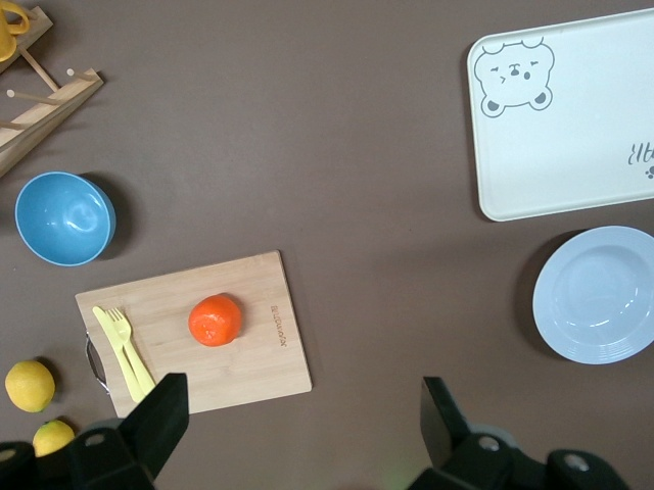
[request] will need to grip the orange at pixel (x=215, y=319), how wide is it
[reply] Best guess: 7.3 cm.
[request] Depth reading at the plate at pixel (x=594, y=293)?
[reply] I'd estimate 62.3 cm.
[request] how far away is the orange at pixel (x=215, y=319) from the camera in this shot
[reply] The orange at pixel (x=215, y=319) sits about 56.1 cm away.
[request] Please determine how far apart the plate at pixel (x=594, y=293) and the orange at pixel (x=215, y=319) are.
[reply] Roughly 58.6 cm in a straight line.
